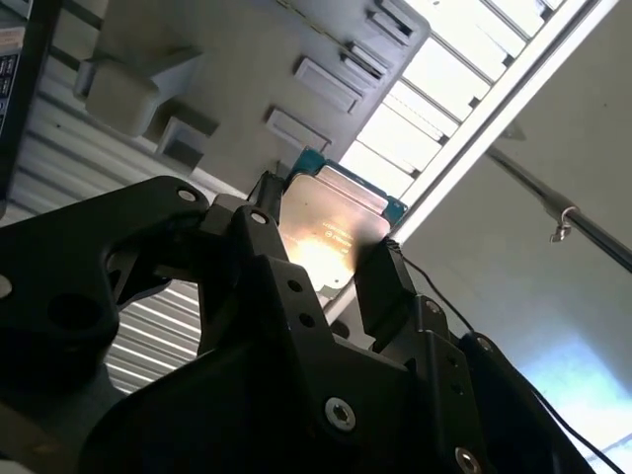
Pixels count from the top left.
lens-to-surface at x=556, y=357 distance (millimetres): 1748
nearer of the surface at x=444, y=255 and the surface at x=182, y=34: surface at x=182, y=34
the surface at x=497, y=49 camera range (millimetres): 321
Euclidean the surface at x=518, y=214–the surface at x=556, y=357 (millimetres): 827
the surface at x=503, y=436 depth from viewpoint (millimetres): 92
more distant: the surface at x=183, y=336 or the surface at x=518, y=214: surface at x=518, y=214
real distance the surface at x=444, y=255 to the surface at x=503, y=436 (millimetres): 1421
